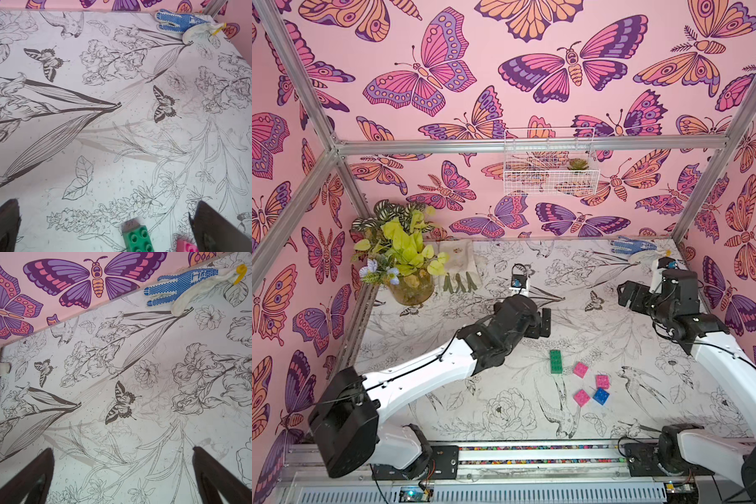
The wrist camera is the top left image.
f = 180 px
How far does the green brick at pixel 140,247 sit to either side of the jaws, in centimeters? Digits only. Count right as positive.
+5
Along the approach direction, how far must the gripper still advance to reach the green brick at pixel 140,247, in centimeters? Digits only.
7
